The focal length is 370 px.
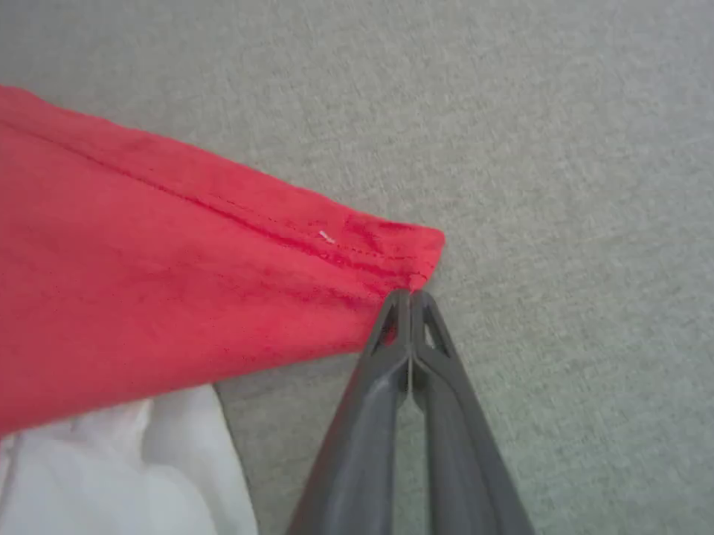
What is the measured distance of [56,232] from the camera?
13.8 centimetres

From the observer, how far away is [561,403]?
10.4 centimetres

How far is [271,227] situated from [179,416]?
0.066m

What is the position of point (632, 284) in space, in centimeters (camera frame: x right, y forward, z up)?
(9.0, 11.0, -0.6)

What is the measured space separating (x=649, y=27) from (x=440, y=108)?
0.319ft

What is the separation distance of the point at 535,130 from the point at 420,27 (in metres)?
0.071

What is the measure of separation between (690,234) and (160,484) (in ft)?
0.606

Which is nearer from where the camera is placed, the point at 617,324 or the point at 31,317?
the point at 617,324

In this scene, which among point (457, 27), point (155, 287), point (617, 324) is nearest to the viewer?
point (617, 324)

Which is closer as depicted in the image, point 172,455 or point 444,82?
point 172,455

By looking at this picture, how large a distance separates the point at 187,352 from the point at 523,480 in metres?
0.108

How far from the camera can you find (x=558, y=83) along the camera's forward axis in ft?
0.440

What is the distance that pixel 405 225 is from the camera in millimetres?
121

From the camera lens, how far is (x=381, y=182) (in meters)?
0.131

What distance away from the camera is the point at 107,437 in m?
0.118

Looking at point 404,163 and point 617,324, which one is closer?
point 617,324

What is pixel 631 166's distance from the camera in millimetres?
121

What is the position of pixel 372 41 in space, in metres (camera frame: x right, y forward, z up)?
(0.007, 0.155, 0.097)

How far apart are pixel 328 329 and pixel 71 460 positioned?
8.6 cm

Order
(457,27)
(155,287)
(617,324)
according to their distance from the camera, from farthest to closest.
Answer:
1. (457,27)
2. (155,287)
3. (617,324)

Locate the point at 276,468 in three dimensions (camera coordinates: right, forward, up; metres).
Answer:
(-0.023, 0.111, -0.060)

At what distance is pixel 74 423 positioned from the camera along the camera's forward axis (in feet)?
0.398

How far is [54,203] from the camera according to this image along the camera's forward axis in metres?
0.142
